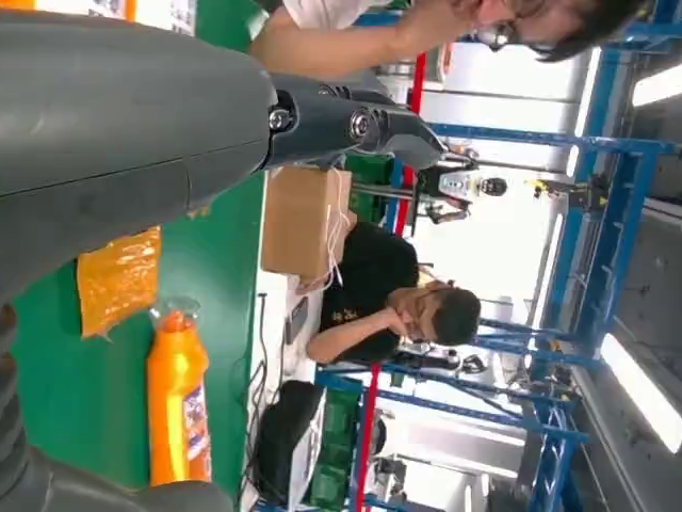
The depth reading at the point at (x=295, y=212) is 2.7 ft.
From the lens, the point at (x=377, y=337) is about 4.3 ft away.
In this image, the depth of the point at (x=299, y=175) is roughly 2.7 ft.
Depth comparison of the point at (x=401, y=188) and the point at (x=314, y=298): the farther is the point at (x=401, y=188).
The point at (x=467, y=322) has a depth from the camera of 3.9 ft.
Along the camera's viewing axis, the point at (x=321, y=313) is 4.4 ft out.
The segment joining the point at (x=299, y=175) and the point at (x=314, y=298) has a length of 1.7 ft.
